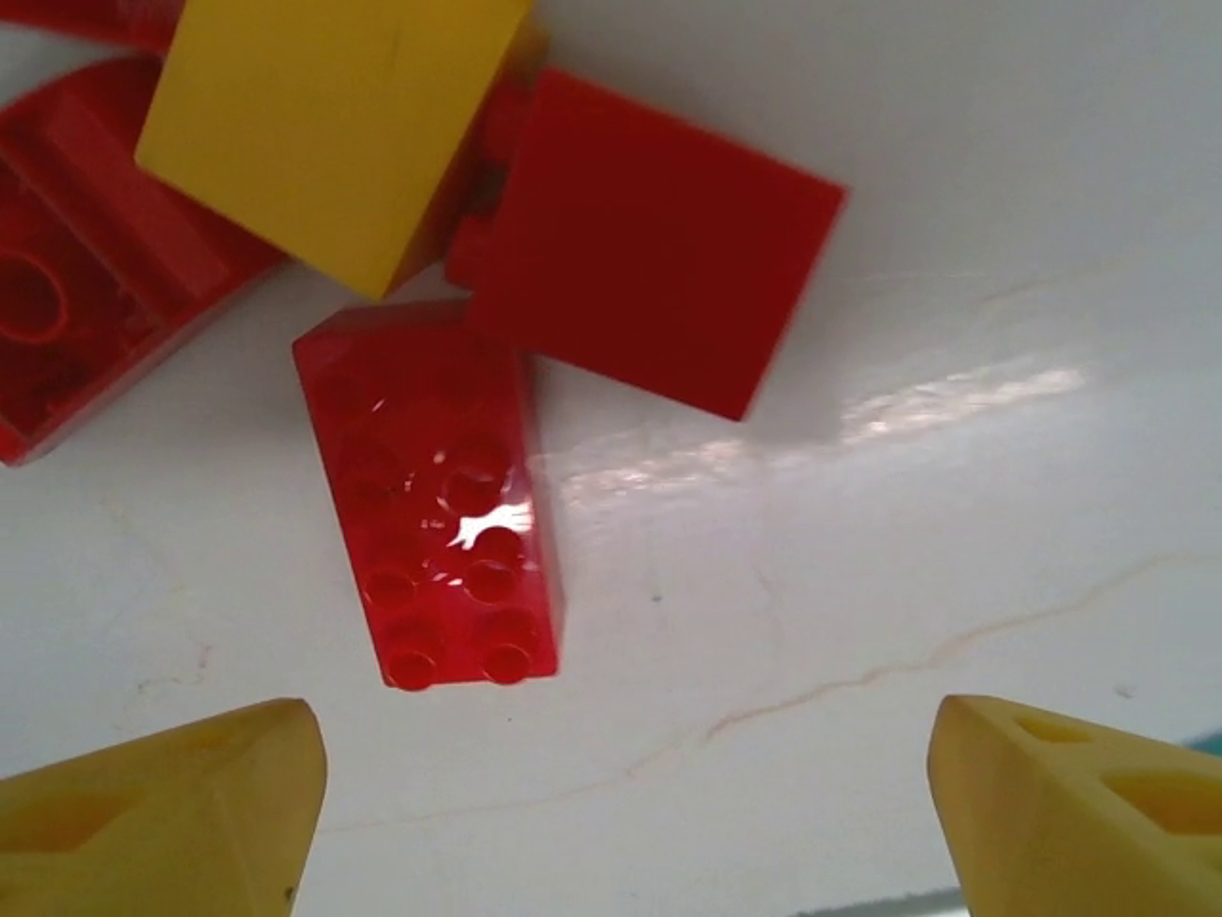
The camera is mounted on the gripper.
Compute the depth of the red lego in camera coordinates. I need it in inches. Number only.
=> 4.5
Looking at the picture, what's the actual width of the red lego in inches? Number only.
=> 1.2
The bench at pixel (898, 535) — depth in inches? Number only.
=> 5.6
